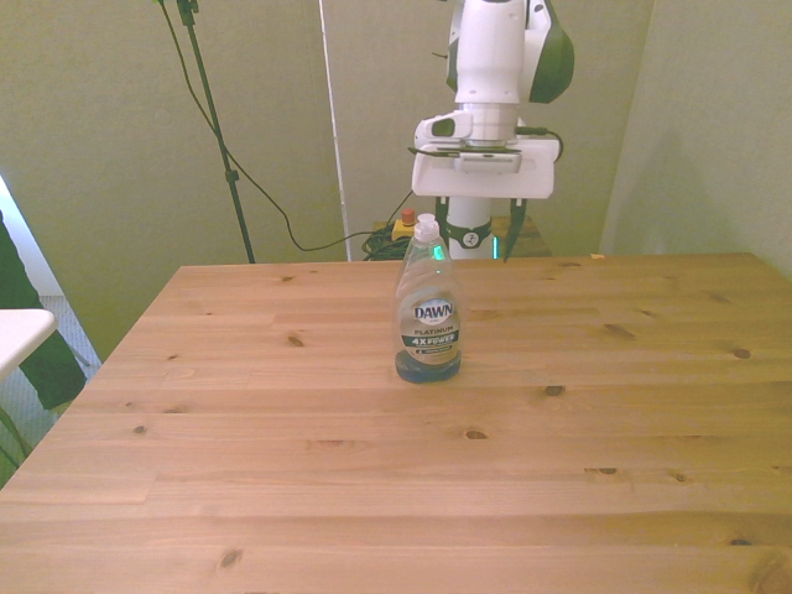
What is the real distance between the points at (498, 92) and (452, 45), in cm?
11.2
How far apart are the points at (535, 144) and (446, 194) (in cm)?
13.7
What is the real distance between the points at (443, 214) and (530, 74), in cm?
22.6
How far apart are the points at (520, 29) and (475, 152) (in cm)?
15.5
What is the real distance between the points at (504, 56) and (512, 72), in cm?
2.4
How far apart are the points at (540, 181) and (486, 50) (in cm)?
18.3
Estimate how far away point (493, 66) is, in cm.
60.2
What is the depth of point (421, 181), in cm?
68.7
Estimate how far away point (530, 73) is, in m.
0.677
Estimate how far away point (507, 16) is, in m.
0.585
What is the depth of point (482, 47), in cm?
59.7
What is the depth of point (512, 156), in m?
0.664
